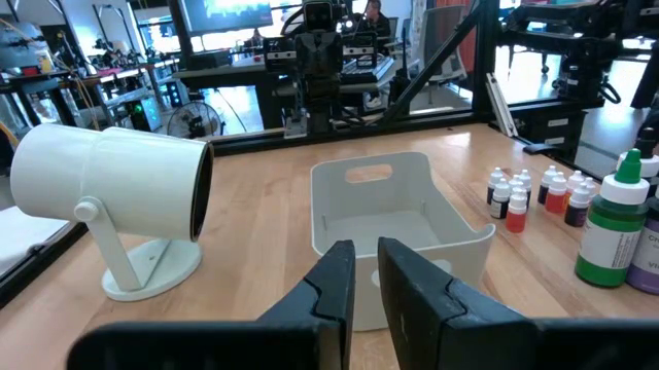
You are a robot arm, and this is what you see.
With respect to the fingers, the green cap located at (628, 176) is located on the right.
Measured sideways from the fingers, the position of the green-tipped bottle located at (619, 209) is 209 mm right.
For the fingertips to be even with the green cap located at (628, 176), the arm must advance 139 mm.
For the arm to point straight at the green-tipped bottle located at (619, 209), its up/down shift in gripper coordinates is 45 mm down.
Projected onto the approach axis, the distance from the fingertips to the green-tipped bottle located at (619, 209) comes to 136 mm.
